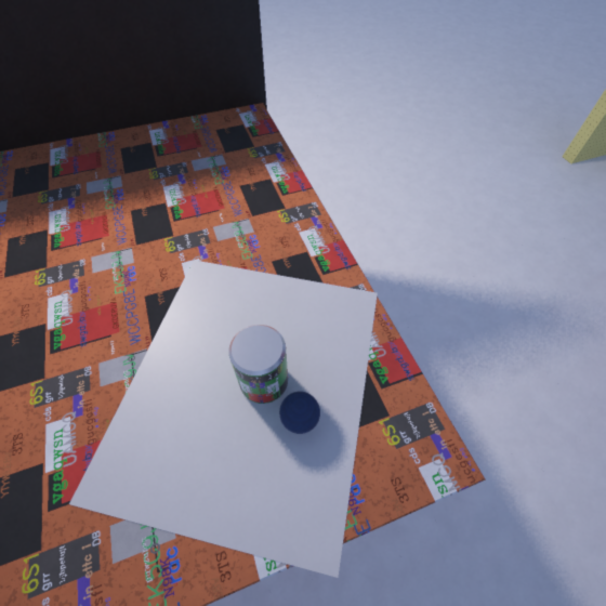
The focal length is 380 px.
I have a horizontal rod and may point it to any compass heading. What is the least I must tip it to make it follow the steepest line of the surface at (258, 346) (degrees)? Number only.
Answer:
0
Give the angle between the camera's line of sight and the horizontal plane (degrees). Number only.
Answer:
56
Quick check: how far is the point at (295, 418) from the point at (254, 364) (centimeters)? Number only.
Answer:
9.2
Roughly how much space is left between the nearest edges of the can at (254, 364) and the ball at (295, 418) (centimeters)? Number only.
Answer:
1.4
